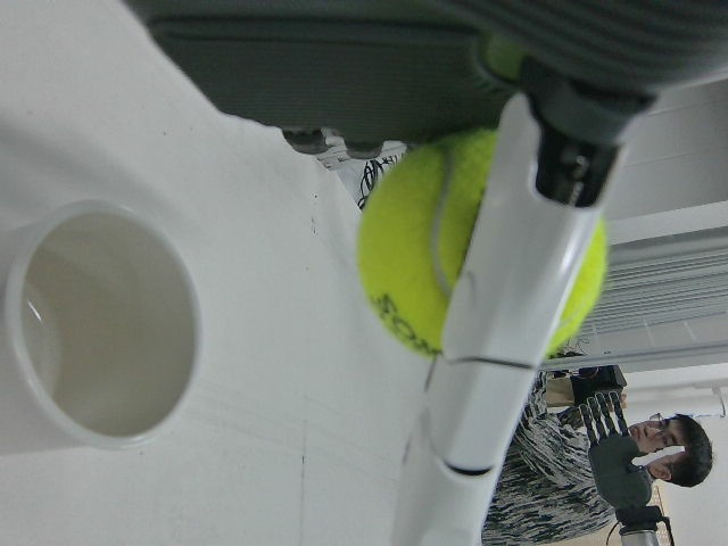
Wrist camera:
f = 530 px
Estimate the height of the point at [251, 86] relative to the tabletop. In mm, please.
197 mm
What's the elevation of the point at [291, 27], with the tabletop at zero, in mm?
211 mm
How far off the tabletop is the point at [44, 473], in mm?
0 mm
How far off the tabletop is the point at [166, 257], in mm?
90 mm
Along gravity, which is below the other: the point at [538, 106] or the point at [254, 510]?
The point at [254, 510]
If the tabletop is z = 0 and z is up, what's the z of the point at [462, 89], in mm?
235 mm
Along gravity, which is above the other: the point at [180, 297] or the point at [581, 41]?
The point at [581, 41]
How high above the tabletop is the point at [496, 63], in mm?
241 mm
